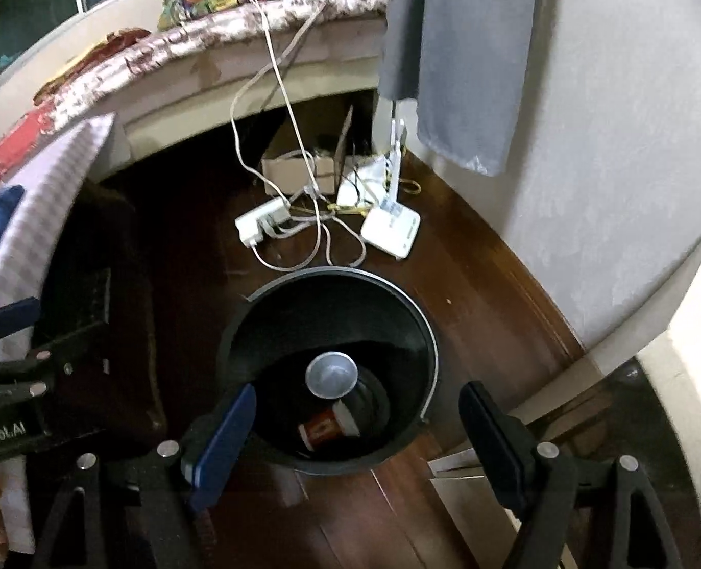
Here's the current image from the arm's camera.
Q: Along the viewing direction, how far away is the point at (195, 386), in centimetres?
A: 53.0
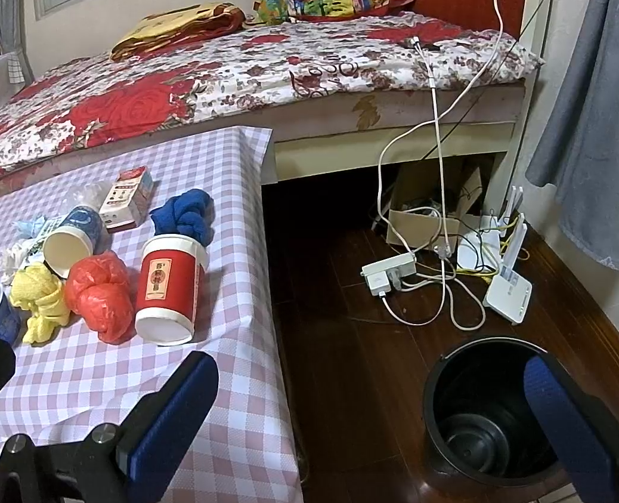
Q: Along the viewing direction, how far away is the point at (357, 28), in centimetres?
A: 103.6
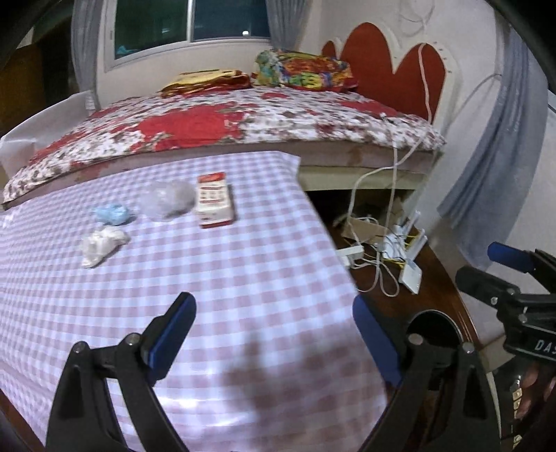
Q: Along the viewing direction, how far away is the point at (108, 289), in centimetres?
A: 22.8
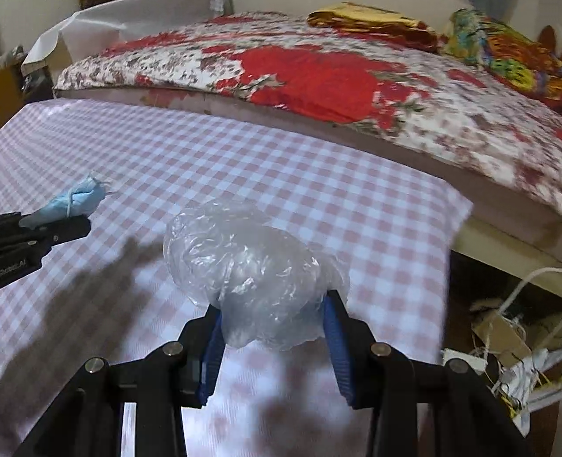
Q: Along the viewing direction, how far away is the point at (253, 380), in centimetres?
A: 17.2
